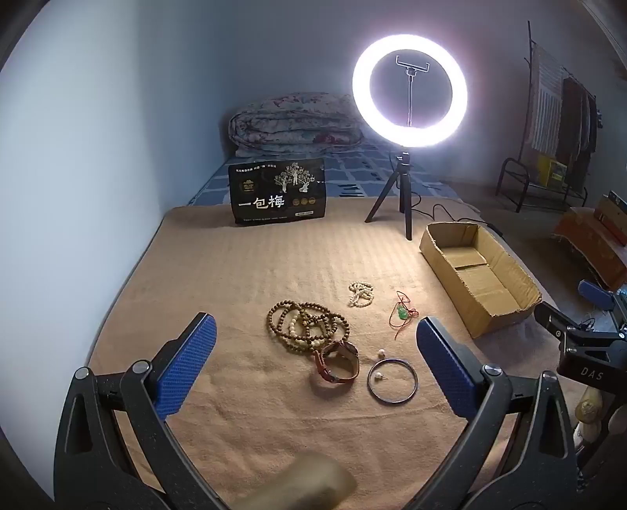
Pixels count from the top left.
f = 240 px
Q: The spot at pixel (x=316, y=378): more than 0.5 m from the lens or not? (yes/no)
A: No.
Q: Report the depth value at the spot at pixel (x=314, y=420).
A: 0.237 m.
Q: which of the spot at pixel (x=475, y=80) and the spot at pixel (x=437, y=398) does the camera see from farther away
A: The spot at pixel (x=475, y=80).
